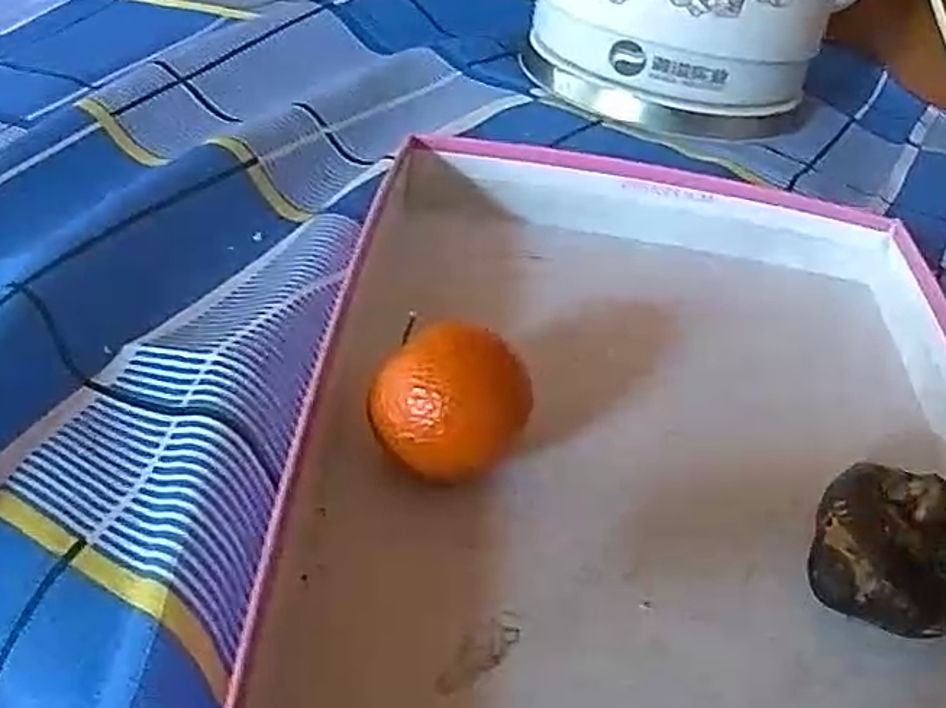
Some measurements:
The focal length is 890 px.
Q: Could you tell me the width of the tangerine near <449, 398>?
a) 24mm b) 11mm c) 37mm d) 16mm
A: c
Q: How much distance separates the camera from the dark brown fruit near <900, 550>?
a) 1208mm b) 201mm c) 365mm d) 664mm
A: b
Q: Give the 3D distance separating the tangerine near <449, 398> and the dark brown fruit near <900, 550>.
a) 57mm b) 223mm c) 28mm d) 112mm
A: d
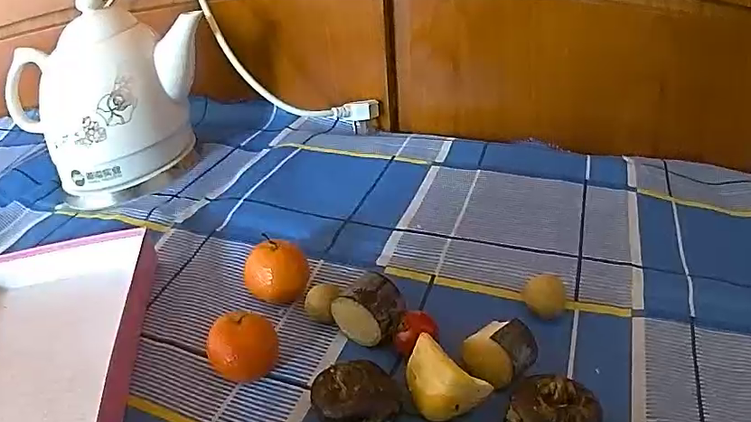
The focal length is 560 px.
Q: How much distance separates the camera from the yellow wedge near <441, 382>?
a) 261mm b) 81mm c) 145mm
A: a
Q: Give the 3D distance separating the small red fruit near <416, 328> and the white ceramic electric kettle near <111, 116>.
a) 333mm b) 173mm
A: a
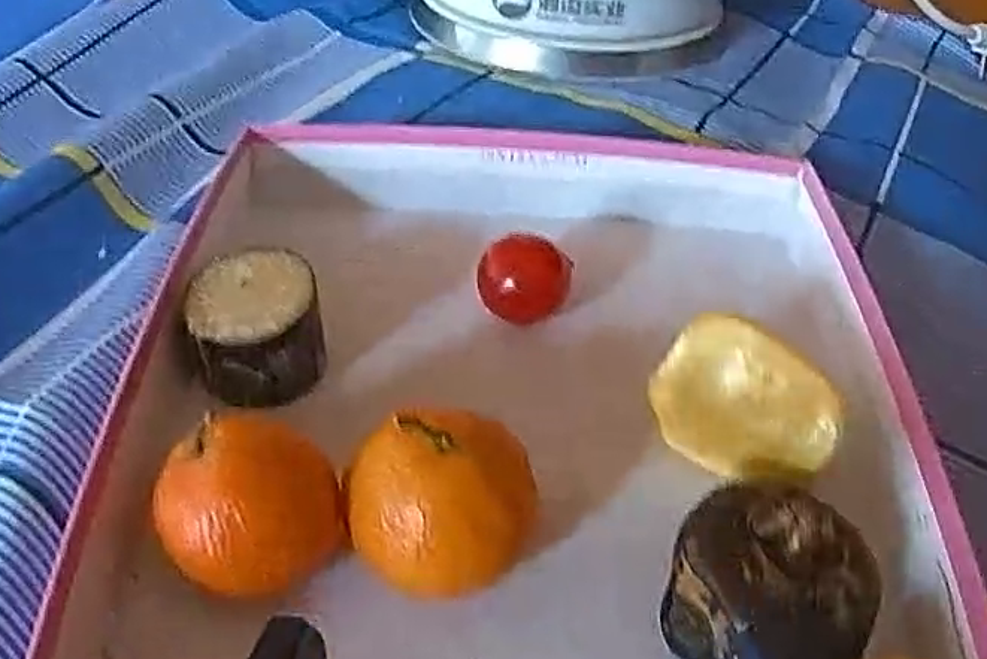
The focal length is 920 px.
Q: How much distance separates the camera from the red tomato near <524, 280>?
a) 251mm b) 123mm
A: a
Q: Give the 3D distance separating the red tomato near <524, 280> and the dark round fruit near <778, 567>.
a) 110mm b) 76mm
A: a
